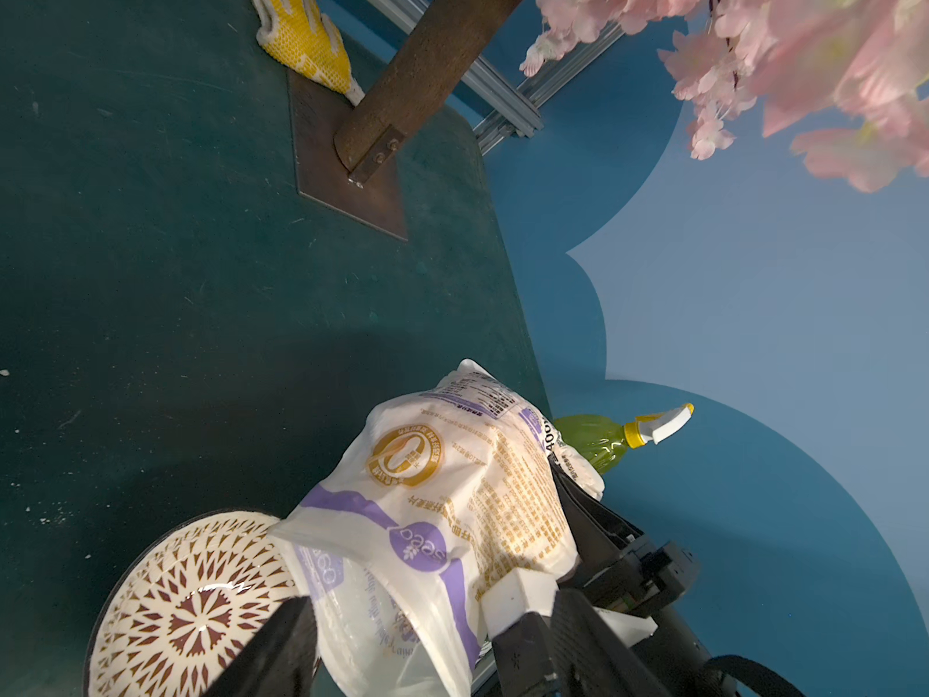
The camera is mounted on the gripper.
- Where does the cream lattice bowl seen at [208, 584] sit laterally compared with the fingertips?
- 0.134m to the left
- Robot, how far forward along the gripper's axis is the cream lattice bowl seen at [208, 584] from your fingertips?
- 0.092m
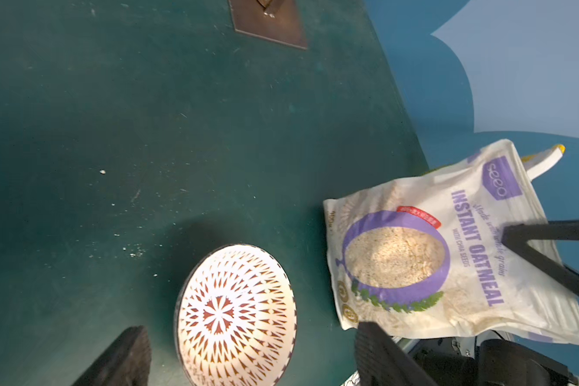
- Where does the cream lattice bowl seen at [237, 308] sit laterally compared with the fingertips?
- 0.015m to the left
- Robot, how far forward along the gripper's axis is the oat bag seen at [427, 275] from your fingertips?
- 0.134m
